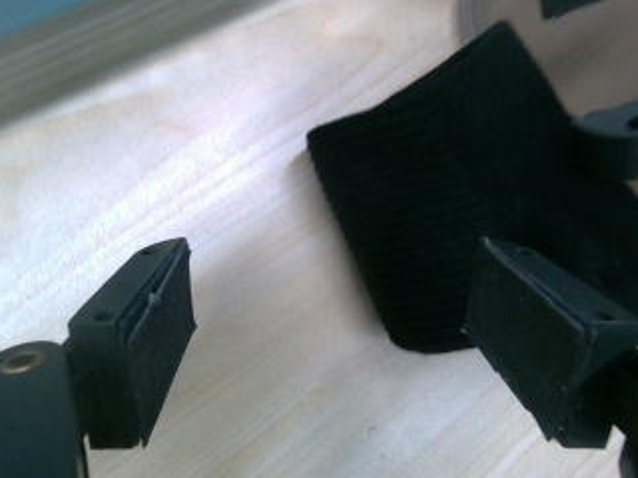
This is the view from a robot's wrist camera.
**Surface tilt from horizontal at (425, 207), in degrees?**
33 degrees

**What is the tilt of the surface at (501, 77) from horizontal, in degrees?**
10 degrees

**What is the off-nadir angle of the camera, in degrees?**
19 degrees

